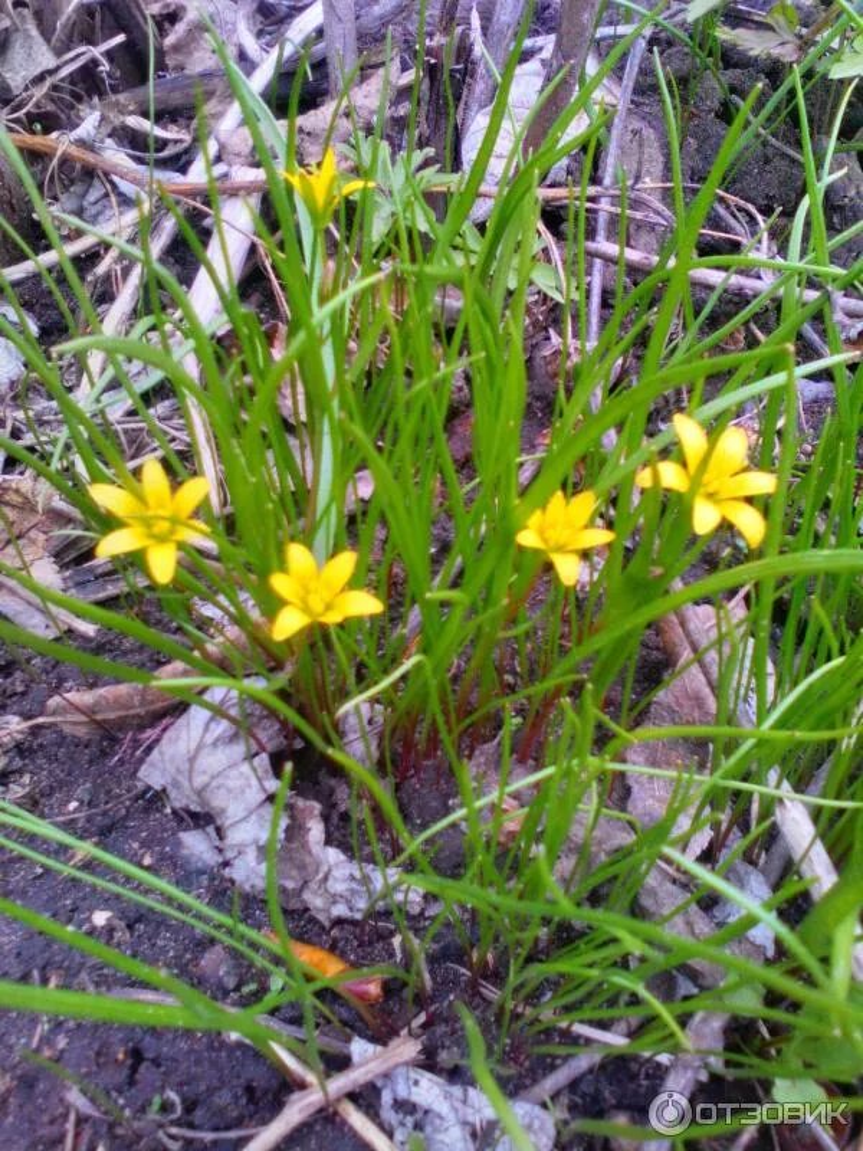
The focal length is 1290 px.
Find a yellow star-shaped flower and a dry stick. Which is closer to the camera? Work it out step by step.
Yellow star-shaped flower: at (714, 479), depth ≈ 23.5 cm
Dry stick: at (604, 219), depth ≈ 37.8 cm
Depths: 23.5 < 37.8
Closer: yellow star-shaped flower
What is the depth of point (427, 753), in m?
0.282
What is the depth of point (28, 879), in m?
0.263
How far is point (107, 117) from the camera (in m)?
0.421
